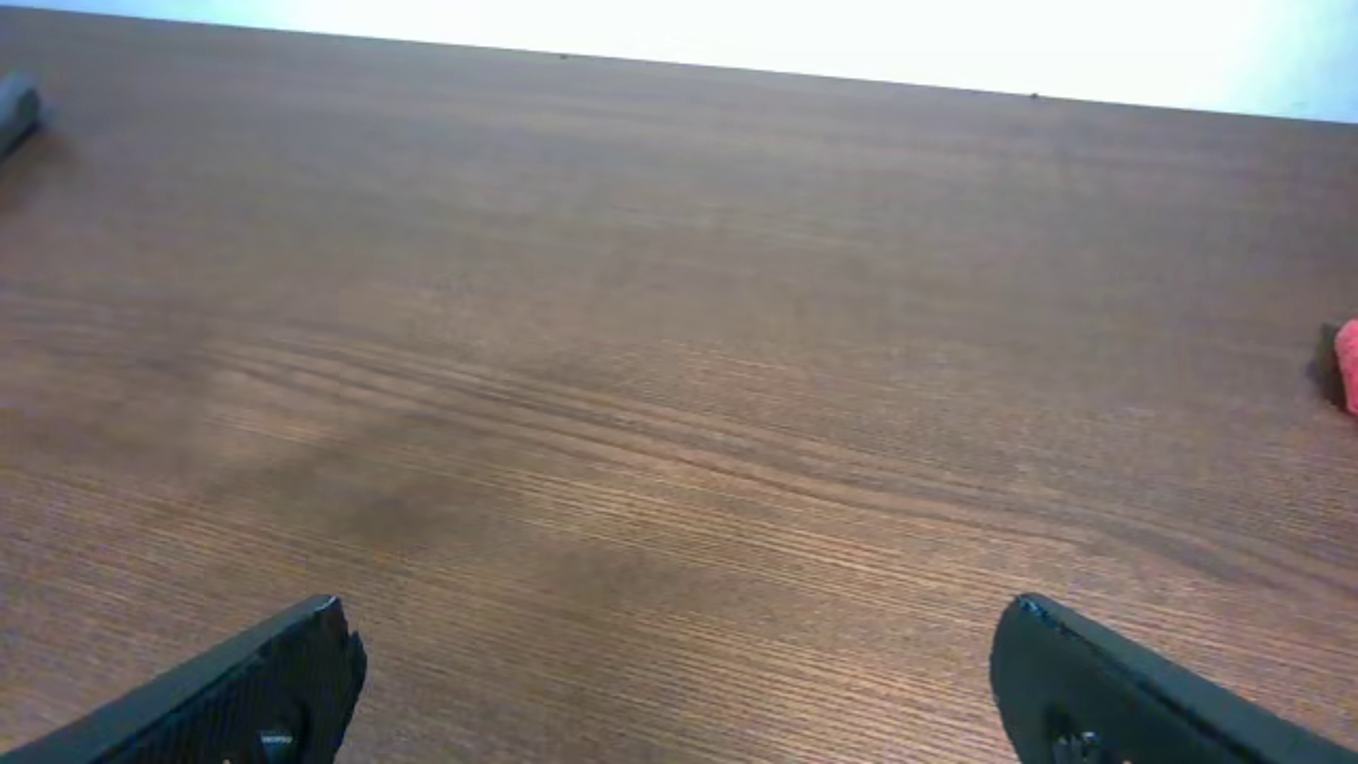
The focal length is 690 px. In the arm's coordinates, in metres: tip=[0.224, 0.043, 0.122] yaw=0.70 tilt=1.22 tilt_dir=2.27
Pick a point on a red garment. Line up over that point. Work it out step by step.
Red garment: at (1346, 366)
Going straight down, the gripper lands: below the image
Gap right in the image ~ 0.302 m
Gap up in the image ~ 0.183 m
Image right, in the arm's axes = (cos(yaw), sin(yaw)) = (cos(0.70), sin(0.70)) = (0.765, 0.644)
Image up, in the arm's axes = (-sin(yaw), cos(yaw)) = (-0.644, 0.765)
Move = gap right * image right + gap up * image up = 0.302 * (0.765, 0.644) + 0.183 * (-0.644, 0.765) = (0.113, 0.334) m
Goal = tip + move = (0.224, 0.043) + (0.113, 0.334) = (0.337, 0.377) m
Length of the move = sqrt(0.113**2 + 0.334**2) = 0.353 m
Lined up already (within 0.02 m)? 0.353 >= 0.02, so no
